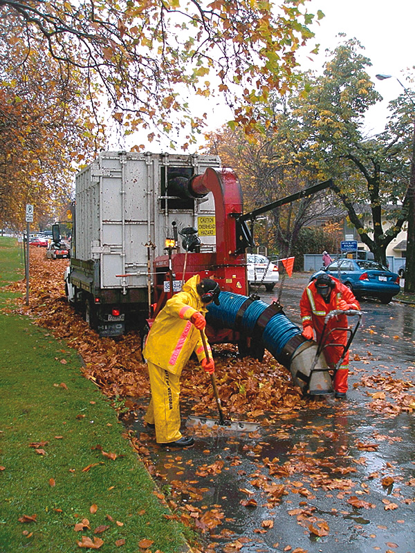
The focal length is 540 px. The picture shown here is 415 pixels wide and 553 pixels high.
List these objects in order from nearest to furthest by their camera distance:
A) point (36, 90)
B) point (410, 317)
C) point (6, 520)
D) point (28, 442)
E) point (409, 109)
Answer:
point (6, 520)
point (28, 442)
point (36, 90)
point (410, 317)
point (409, 109)

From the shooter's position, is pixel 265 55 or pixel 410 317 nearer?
pixel 265 55

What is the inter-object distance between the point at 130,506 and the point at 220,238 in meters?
5.28

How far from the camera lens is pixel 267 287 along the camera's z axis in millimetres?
23797

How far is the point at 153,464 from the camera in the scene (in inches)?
207

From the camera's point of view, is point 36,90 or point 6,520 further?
point 36,90

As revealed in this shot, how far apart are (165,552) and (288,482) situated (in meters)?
1.59

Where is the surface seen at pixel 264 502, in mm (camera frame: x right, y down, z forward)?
(463, 1832, 4410)

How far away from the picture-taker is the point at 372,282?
805 inches

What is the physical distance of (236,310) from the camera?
822 cm

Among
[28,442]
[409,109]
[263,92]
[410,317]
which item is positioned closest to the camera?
[28,442]

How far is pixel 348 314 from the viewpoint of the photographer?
7.28 meters

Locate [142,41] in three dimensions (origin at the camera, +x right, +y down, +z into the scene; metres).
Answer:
(-1.05, -3.80, 8.77)

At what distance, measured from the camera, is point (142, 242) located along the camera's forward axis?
34.3 ft

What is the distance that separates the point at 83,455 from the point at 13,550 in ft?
5.50

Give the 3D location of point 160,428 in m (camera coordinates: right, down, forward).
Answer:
(-0.48, 1.58, 5.62)

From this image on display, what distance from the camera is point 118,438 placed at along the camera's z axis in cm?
555

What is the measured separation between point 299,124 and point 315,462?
982 inches

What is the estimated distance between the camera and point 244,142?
33844 mm

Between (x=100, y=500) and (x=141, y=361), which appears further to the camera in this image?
(x=141, y=361)

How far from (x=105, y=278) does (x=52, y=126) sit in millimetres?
4320

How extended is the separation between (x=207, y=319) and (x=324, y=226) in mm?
41286

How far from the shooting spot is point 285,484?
4.71 metres
